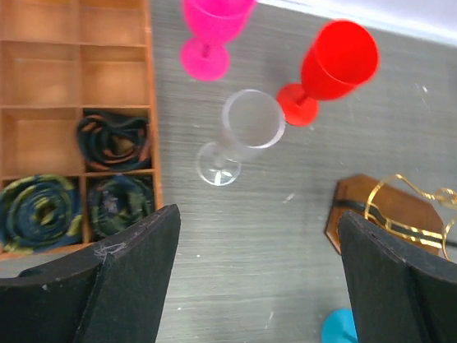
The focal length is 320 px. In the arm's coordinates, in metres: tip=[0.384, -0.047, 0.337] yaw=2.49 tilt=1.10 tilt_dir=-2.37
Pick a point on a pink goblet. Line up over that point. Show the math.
Pink goblet: pixel (218, 5)
Spot straight below the gripper: (197, 232)
Error right in the picture ≈ 0.004 m
Error up in the picture ≈ 0.285 m
Picture right, in the arm's axes = (cos(yaw), sin(yaw)) = (cos(2.49), sin(2.49)) = (-0.795, 0.606)
Picture up, in the arm's axes = (-sin(yaw), cos(yaw)) = (-0.606, -0.795)
Move = error right * picture right + error up * picture up = 0.004 * (-0.795, 0.606) + 0.285 * (-0.606, -0.795) = (-0.176, -0.224) m
Target = tip + move = (0.384, -0.047) + (-0.176, -0.224) = (0.208, -0.271) m
Length of the move = sqrt((-0.176)^2 + (-0.224)^2) = 0.285 m
Already lined up (within 0.02 m)? 0.285 >= 0.02, so no
